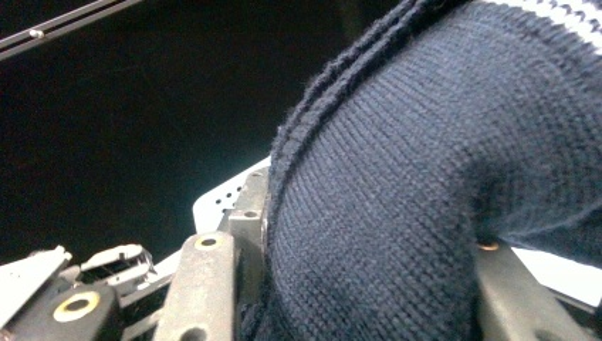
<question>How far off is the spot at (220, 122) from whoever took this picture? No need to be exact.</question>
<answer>36in</answer>
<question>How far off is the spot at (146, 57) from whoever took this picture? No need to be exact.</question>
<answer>31in</answer>
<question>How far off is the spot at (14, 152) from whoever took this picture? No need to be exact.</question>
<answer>31in</answer>
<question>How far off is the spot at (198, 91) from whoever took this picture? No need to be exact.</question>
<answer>34in</answer>
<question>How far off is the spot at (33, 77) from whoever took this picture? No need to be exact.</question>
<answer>29in</answer>
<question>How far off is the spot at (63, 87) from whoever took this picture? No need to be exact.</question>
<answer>30in</answer>
